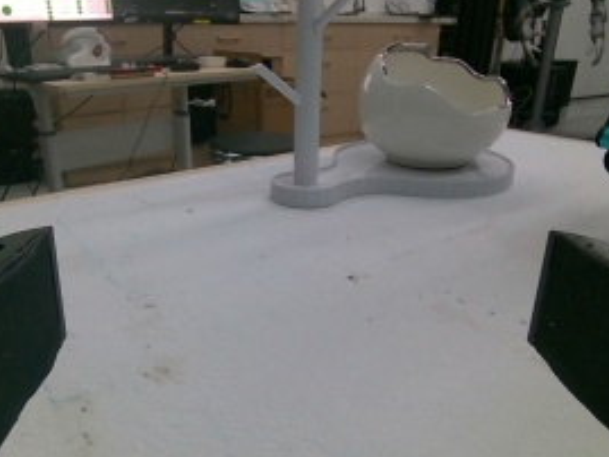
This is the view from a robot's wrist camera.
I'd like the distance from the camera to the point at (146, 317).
24.2 centimetres.
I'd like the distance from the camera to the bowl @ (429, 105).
42.1 centimetres.
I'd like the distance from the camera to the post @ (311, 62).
37.5 centimetres.
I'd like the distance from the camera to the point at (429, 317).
25.7 centimetres.
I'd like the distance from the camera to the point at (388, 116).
43.8 centimetres.
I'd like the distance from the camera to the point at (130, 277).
27.9 centimetres.
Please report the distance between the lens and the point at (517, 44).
362.1 centimetres.
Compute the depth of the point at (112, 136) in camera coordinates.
192.1 centimetres.
